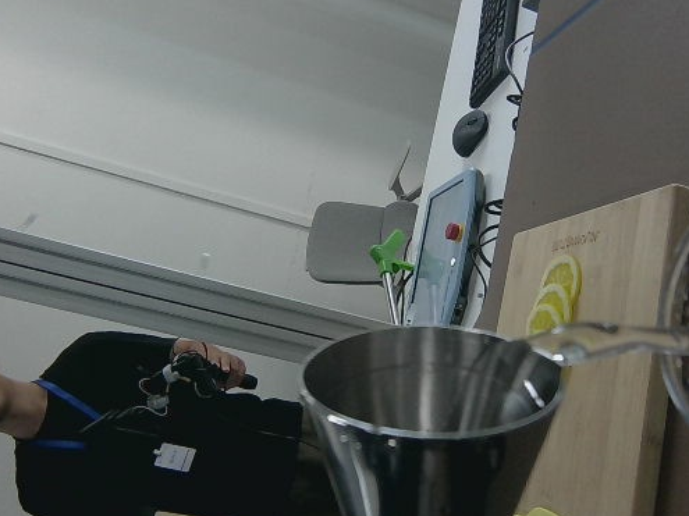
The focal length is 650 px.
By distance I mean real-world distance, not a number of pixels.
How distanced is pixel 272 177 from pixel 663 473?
2.369 m

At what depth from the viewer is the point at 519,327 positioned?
1.944 feet

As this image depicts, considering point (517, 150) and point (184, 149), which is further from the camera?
point (184, 149)

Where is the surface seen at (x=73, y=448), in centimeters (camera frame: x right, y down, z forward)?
(-62.6, 44.1, 152.8)

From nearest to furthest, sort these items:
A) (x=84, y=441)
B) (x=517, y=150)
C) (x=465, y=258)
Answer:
(x=517, y=150), (x=465, y=258), (x=84, y=441)

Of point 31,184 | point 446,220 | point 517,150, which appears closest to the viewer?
point 517,150

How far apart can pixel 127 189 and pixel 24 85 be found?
1.812 feet

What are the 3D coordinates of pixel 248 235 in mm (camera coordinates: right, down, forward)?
(-385, -90, 2616)

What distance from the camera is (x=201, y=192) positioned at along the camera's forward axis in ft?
8.494

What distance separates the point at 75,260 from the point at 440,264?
0.657 m

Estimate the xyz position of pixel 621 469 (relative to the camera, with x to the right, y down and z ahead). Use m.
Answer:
(0.181, 0.138, 0.416)

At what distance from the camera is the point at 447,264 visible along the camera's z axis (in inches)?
42.92

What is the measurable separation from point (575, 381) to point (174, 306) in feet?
1.221

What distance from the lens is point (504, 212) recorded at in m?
0.732

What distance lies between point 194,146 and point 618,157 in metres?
2.271

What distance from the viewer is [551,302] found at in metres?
0.531

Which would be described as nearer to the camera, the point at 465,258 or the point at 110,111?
the point at 465,258

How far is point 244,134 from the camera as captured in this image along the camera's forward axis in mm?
2672

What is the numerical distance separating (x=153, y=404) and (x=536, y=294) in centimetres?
89.7

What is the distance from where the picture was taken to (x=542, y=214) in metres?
0.646

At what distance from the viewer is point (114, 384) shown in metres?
1.622

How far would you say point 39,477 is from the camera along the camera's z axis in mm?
1523

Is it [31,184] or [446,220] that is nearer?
[446,220]
